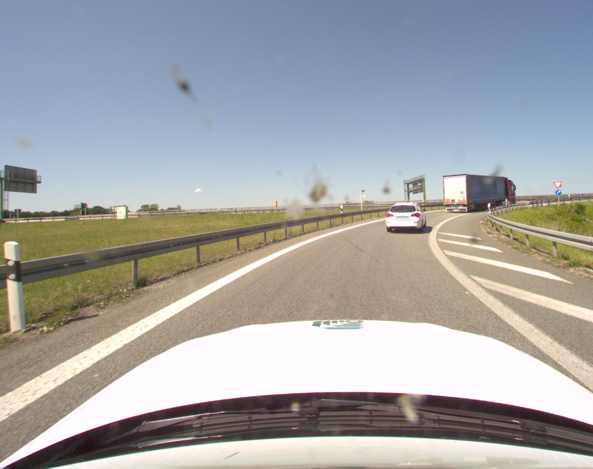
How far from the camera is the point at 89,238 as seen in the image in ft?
49.2

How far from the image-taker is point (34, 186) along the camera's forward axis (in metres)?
62.9

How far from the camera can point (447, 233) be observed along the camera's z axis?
14111mm

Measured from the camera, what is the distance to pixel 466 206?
1214 inches

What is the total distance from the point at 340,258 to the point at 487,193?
3319 centimetres

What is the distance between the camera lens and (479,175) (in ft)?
105

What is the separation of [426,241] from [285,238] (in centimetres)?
570

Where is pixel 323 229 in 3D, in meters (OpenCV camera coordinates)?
(1.54, -0.31, 17.45)

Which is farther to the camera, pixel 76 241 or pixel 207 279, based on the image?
pixel 76 241

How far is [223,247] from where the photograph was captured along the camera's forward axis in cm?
1153

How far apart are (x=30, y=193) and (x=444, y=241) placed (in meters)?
73.5

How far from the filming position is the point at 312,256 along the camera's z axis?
29.3 feet

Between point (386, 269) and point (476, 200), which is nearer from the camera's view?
point (386, 269)

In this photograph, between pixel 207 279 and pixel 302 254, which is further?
pixel 302 254

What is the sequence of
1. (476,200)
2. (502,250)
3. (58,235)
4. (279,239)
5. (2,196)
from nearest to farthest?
(502,250)
(279,239)
(58,235)
(476,200)
(2,196)

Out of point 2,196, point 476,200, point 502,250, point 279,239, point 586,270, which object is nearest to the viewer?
point 586,270

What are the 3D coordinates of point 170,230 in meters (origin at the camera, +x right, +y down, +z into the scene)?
(-7.20, -0.33, 19.41)

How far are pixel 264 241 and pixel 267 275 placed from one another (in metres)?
5.57

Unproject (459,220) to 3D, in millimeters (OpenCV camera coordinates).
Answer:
(12143, -997, 22089)

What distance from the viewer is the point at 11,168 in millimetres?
58114

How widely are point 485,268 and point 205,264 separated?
670 centimetres

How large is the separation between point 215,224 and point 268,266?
653 inches

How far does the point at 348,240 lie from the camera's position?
41.6 feet
